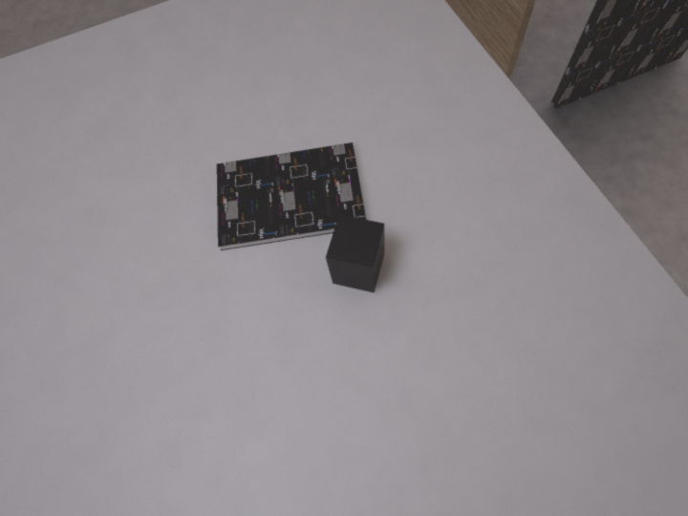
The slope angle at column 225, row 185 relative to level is 0 deg.
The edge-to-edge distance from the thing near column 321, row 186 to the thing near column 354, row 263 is 24 millimeters.
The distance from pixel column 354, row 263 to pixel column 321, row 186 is 203 millimeters.
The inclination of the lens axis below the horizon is 65 deg.
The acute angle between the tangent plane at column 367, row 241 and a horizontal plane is 0 deg.
